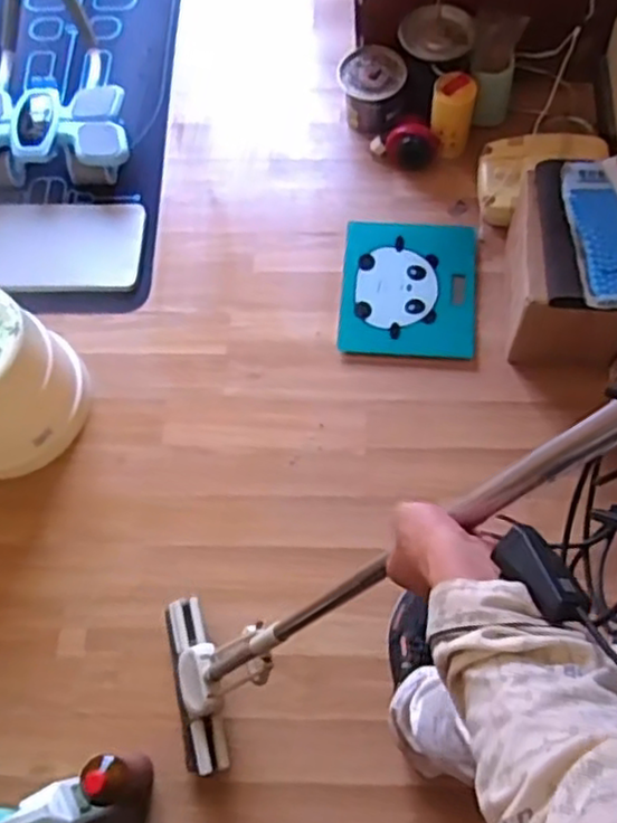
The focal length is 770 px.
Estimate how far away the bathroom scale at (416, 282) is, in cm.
144.7
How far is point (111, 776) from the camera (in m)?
1.025
